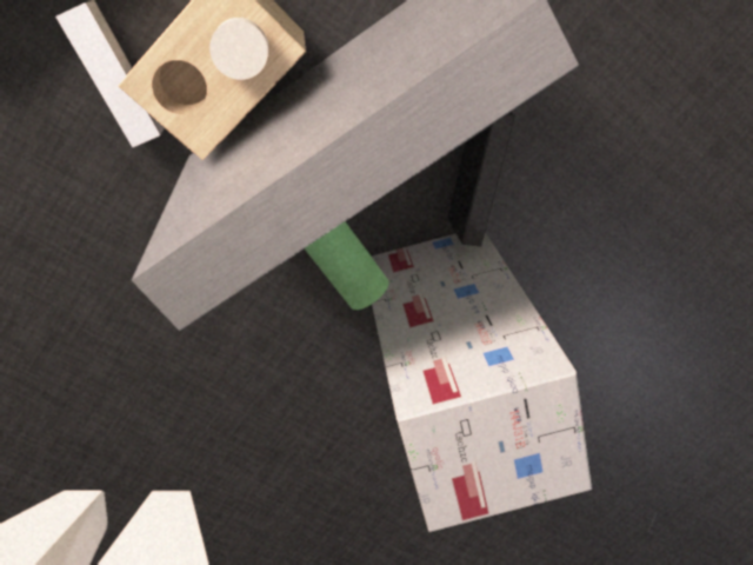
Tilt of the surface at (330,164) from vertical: 90°
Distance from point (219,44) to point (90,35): 9.0 cm
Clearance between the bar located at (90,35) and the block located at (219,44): 0.9 cm
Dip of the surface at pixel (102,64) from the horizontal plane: 0°
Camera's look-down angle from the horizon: 63°
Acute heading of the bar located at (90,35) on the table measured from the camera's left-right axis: 68°
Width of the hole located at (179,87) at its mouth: 2.2 cm
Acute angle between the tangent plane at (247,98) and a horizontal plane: 0°
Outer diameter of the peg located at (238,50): 2.2 cm
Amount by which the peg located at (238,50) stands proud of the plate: 1.1 cm
